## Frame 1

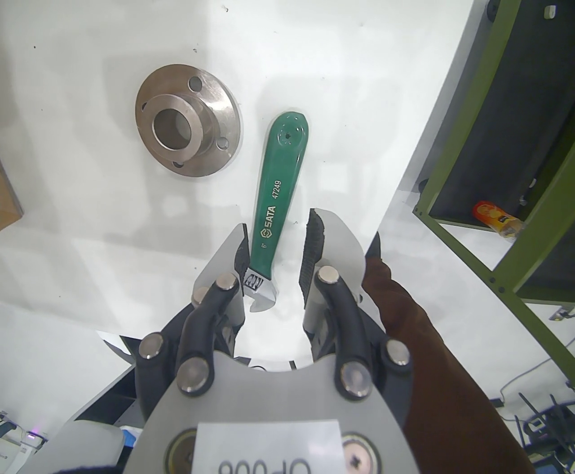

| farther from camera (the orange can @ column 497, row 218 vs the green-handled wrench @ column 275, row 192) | orange can |
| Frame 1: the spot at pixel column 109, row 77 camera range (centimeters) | 11 |
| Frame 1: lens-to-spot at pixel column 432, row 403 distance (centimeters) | 40 |
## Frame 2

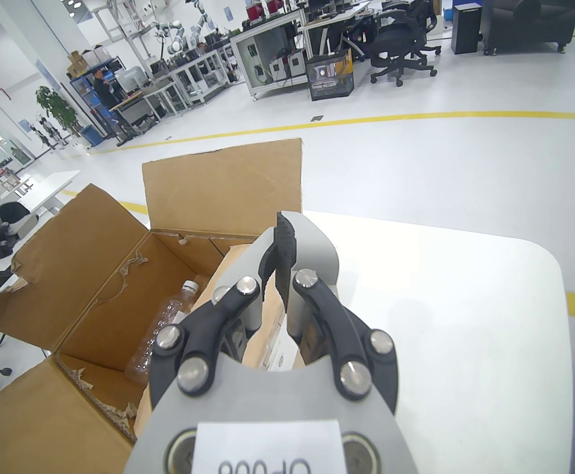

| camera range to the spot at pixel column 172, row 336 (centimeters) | 7 |
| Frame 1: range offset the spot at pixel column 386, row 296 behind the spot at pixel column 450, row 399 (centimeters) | 28 |
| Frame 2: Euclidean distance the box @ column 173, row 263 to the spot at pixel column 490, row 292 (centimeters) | 53 |
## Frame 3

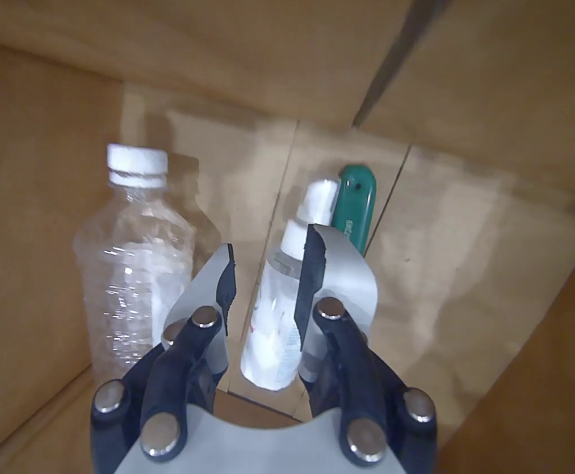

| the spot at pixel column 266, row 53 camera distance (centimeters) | 6 |
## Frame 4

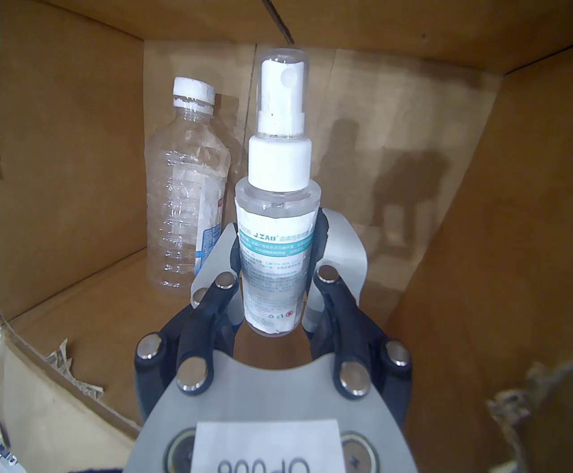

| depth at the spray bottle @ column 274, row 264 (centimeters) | 10 |
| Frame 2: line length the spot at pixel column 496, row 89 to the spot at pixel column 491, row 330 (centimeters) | 240 |
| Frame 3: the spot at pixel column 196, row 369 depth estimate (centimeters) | 7 |
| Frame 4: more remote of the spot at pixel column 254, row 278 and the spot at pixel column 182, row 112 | spot at pixel column 182, row 112 |
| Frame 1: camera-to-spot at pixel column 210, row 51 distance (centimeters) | 10 |
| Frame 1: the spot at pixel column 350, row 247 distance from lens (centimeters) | 10 |
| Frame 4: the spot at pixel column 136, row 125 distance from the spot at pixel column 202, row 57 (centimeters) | 10 |
